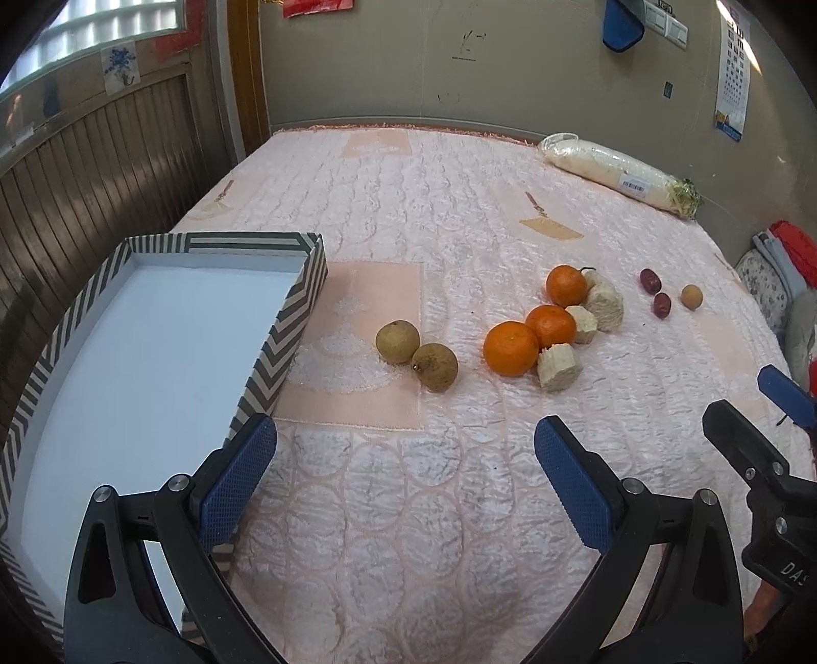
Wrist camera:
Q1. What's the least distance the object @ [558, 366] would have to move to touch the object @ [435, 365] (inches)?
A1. 1.9

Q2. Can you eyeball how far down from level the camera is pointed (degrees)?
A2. 51

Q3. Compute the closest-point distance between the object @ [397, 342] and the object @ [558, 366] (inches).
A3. 2.7

